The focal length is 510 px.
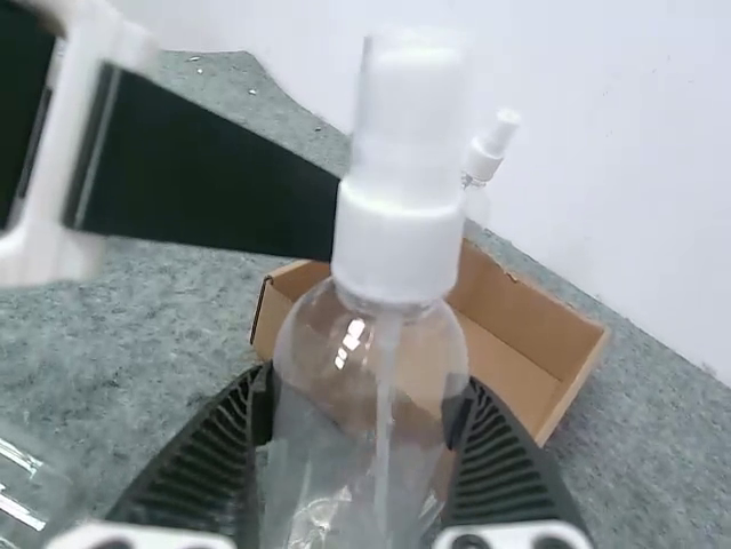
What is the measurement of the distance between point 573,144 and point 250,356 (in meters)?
0.338

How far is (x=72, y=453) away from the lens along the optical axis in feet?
0.724

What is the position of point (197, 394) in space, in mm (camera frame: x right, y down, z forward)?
(-92, 60, 263)

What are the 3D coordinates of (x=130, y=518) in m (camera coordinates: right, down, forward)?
(-0.036, 0.035, 0.075)

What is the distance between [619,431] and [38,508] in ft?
1.078

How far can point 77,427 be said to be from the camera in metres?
0.231

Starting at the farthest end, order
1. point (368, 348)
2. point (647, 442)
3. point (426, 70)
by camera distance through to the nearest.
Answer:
1. point (647, 442)
2. point (368, 348)
3. point (426, 70)

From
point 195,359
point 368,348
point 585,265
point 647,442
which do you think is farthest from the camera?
point 585,265

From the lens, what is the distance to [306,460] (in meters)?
0.111

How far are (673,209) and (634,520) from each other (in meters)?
0.249

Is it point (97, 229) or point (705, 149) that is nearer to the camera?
point (97, 229)

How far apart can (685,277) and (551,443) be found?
0.208m

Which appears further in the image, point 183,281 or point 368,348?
point 183,281

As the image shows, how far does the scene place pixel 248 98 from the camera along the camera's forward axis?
1.958ft

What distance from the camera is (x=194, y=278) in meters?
0.330

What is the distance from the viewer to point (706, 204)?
404 millimetres

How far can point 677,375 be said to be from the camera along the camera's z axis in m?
0.420

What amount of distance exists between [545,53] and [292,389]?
0.445m

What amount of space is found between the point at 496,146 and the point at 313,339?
0.747ft

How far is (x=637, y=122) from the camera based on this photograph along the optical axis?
42.2 cm

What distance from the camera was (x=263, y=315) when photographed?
11.08 inches

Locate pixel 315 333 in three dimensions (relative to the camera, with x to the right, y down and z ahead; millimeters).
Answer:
(-12, 11, 102)
